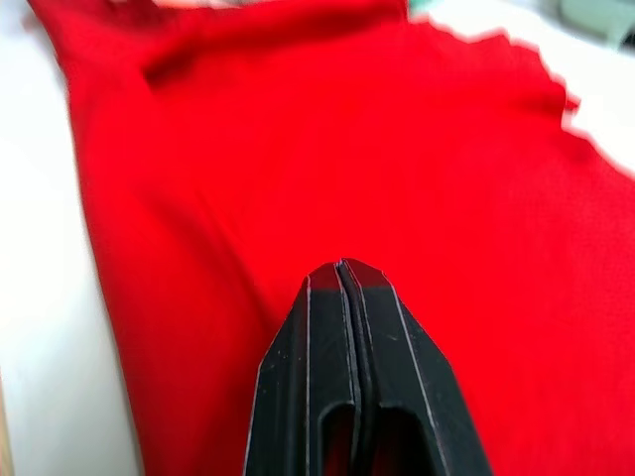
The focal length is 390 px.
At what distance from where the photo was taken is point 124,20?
22.0 cm

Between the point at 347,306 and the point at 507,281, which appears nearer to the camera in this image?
the point at 347,306

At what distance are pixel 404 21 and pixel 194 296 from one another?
0.908ft

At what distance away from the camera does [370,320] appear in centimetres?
6.6

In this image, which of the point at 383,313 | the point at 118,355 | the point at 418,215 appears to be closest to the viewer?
the point at 383,313

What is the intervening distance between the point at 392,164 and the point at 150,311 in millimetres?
118

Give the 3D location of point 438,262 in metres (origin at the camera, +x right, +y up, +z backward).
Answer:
(0.043, -0.010, -0.140)

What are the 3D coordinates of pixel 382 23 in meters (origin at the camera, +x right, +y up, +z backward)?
(0.047, 0.156, -0.284)

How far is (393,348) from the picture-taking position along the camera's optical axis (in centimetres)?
6.2

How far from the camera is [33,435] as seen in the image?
0.319 ft

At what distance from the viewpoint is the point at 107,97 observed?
165 mm

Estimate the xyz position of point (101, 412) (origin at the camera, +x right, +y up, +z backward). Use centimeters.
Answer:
(-5.9, -4.8, -10.4)

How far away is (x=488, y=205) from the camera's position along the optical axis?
6.53 inches

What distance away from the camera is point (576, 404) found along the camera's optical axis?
0.110 metres

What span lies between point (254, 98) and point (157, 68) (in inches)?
1.91

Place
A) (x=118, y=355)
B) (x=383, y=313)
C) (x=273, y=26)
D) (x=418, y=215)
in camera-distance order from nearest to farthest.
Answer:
1. (x=383, y=313)
2. (x=118, y=355)
3. (x=418, y=215)
4. (x=273, y=26)

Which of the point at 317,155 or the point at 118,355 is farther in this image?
the point at 317,155

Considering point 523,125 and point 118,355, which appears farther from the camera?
point 523,125

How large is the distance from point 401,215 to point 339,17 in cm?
16.8

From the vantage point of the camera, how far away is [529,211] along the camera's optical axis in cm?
16.7

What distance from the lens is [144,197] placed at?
13.6 centimetres

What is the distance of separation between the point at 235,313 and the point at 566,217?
0.476 feet

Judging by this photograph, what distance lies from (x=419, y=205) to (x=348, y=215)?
0.031 m
